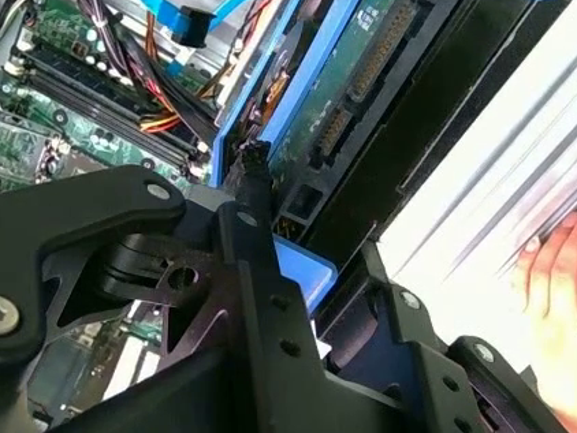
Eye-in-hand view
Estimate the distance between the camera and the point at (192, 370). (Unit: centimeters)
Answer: Approx. 7.6cm
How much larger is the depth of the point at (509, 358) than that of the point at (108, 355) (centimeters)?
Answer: Approx. 7.8cm
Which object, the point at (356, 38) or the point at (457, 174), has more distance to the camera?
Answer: The point at (457, 174)
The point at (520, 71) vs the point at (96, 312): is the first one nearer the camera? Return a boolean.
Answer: False
